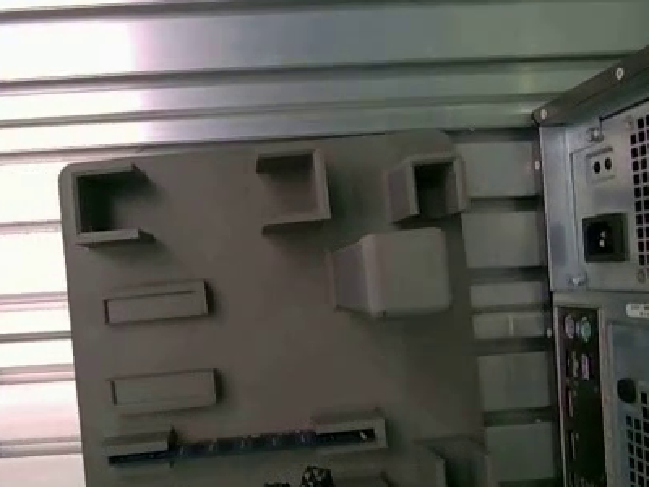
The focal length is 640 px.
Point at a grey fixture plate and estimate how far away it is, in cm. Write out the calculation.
Location: (237, 301)
Edge pixels: (75, 354), (469, 318)
Size in the image = √((469 − 75)² + (354 − 318)²) = 396 px
Actual size ≈ 21.6 cm
Distance = focal length × actual size ÷ size in the image = 640 × 21.6 ÷ 396 = 34.9 cm
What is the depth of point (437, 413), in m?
0.35
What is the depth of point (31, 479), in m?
0.35
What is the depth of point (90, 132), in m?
0.36
